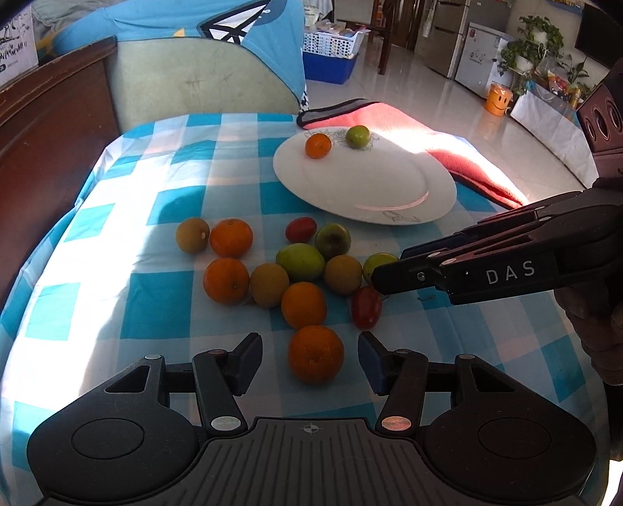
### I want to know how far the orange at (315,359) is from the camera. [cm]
approximately 15.4 cm

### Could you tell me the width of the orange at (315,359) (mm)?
approximately 32 mm

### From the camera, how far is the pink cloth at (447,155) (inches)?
approximately 12.9 in

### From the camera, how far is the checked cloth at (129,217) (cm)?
approximately 24.9 cm

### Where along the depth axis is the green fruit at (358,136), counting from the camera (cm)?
approximately 33.0 cm

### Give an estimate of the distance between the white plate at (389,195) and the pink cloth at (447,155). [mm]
approximately 126 mm

